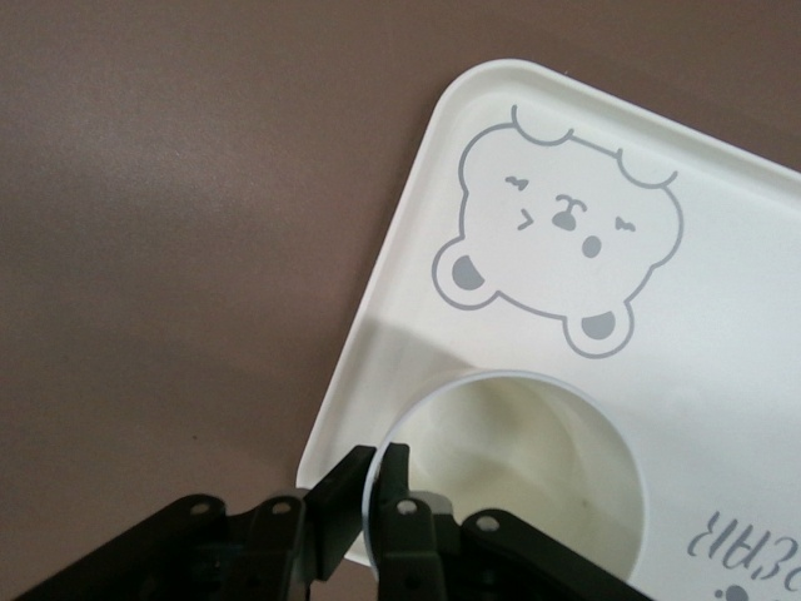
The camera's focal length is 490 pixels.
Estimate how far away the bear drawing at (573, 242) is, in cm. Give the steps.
Actual span ≈ 9.1 cm
Edge pixels: (462, 196), (650, 275)
Span in the image = √((650 − 462)² + (275 − 196)²) = 204 px
Distance = focal length × actual span ÷ span in the image = 490 × 9.1 ÷ 204 = 21.9 cm
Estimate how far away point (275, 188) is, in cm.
21.1
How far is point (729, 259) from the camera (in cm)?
21.5
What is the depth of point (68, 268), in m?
0.210
